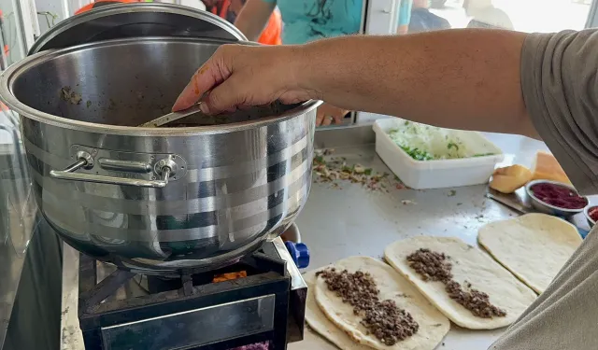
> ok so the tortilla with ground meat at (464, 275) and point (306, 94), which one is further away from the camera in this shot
The tortilla with ground meat at (464, 275) is more distant.
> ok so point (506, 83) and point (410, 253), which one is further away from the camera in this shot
Point (410, 253) is more distant.
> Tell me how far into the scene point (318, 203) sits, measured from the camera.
Close to 1.48 m.
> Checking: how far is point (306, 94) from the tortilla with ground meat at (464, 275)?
About 0.60 m, straight-line.
